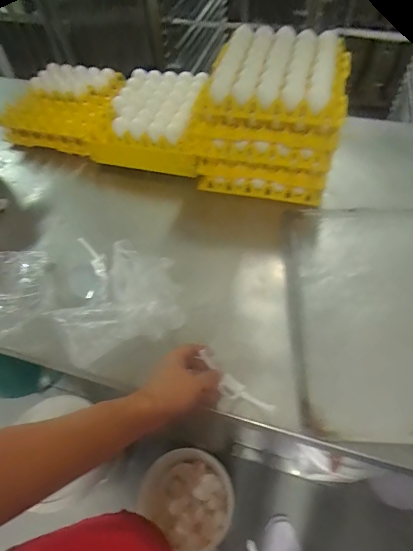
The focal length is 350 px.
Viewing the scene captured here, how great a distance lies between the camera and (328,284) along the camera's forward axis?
26.59 inches

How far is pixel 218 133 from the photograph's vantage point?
2.426 ft

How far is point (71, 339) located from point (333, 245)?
21.15 inches

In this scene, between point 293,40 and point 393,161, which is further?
point 393,161

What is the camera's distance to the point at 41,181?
93.1 cm

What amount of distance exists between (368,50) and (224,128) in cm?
223.6

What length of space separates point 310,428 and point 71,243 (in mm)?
614

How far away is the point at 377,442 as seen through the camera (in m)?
0.50

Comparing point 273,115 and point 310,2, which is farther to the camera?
point 310,2

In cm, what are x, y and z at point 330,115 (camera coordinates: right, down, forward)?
(22.5, -28.9, 63.2)

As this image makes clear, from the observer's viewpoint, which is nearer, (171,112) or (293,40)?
(293,40)

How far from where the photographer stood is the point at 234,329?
639 millimetres

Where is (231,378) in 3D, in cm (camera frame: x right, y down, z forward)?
(4.1, 16.7, 56.3)

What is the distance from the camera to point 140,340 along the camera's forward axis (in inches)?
24.37

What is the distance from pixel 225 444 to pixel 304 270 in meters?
0.71

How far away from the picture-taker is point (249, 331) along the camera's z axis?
63.7cm

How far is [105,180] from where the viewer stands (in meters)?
0.92

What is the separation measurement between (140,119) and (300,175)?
40.9 cm

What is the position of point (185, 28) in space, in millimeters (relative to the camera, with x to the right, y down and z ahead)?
(-79, -914, 1292)

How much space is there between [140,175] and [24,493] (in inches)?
29.19

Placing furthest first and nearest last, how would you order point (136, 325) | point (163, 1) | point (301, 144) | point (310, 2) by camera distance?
point (163, 1) → point (310, 2) → point (301, 144) → point (136, 325)

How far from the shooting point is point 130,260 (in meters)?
0.71

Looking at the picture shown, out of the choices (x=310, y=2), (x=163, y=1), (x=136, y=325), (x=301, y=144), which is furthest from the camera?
(x=163, y=1)
